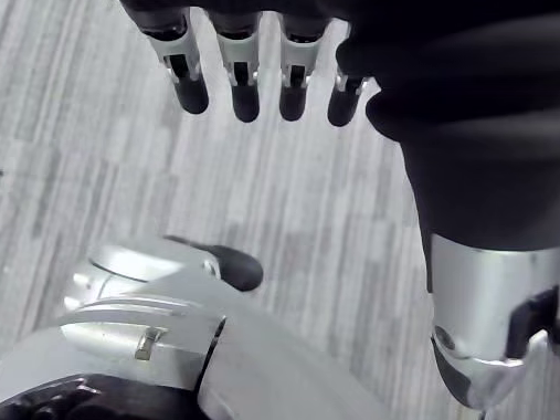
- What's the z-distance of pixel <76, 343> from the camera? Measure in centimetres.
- 19 centimetres
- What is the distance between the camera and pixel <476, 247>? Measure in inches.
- 4 inches
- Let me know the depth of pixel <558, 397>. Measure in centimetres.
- 85 centimetres
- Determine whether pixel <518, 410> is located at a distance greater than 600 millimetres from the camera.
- yes
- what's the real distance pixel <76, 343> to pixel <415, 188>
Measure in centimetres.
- 19 centimetres
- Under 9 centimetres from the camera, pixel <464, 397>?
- no
